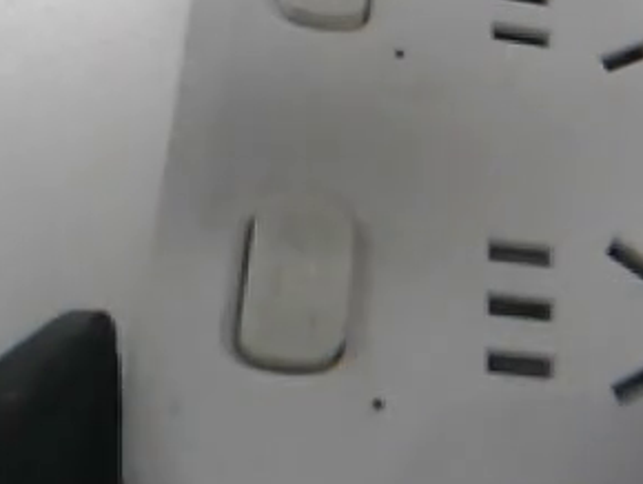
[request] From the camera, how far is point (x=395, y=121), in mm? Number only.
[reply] 125
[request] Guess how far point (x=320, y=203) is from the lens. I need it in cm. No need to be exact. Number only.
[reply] 12
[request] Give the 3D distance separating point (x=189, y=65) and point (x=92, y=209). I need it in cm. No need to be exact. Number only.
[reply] 3
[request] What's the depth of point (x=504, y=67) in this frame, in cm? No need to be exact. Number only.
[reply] 13
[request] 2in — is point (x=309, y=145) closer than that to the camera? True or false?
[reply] false
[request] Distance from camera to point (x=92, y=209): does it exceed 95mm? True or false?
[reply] true
